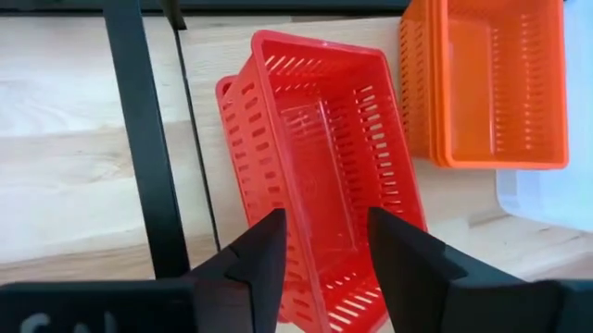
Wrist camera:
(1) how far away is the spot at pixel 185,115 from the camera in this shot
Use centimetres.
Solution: 26.8
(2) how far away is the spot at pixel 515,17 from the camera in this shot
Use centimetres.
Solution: 27.2
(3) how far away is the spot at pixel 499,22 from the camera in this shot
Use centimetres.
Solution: 28.7
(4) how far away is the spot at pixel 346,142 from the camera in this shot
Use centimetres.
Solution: 26.4
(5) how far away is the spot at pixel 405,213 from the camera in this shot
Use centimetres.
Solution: 23.3
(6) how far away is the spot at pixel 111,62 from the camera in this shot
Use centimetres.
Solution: 25.3
